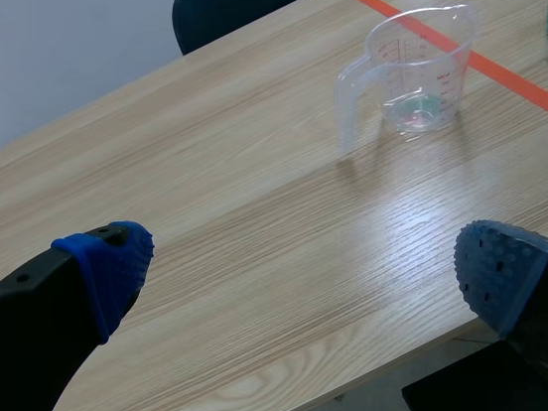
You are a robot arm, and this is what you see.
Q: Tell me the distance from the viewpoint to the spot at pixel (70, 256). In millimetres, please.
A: 80 mm
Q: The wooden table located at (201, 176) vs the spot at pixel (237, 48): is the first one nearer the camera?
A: yes
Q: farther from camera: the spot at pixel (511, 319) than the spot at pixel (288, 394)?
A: no
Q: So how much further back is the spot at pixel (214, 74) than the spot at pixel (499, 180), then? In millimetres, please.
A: 264 mm
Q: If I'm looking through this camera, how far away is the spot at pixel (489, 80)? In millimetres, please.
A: 408 mm
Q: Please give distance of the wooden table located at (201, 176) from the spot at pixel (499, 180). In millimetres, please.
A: 300 mm
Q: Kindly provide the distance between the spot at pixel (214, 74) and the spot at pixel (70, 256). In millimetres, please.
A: 554 mm
